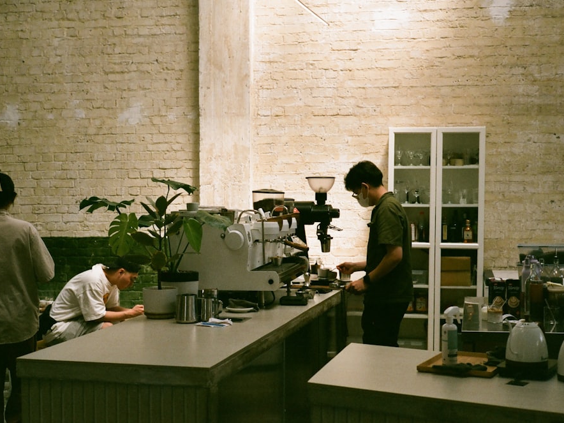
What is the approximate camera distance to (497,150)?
5.81 m

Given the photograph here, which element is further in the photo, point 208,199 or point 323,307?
point 208,199

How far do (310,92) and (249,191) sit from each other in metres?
1.14

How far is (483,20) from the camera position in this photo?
5.82 meters

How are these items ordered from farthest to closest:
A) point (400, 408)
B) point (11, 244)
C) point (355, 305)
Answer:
1. point (355, 305)
2. point (11, 244)
3. point (400, 408)

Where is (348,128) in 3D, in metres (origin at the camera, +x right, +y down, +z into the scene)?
(0.64, -0.80, 6.07)

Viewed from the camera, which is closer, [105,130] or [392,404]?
[392,404]

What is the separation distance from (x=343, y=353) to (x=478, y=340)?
1009mm

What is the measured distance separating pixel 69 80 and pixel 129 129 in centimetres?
82

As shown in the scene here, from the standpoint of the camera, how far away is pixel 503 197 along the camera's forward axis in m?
5.82

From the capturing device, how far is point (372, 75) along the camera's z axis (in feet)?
19.7

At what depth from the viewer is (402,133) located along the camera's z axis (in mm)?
5650

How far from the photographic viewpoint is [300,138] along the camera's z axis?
20.2 feet

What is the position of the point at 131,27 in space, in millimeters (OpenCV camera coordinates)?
(-1532, -1872, 6377)

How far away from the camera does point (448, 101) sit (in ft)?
19.3

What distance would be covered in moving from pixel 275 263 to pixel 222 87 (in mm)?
2713

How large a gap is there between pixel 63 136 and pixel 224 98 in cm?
176

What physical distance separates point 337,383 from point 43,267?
2.19 metres

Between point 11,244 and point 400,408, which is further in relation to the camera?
point 11,244

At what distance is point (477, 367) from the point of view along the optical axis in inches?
90.0

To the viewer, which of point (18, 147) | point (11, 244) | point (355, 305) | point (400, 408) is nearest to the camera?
point (400, 408)

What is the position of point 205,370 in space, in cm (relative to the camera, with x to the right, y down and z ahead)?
(-28, 58, 228)

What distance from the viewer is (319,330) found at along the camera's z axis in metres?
4.31
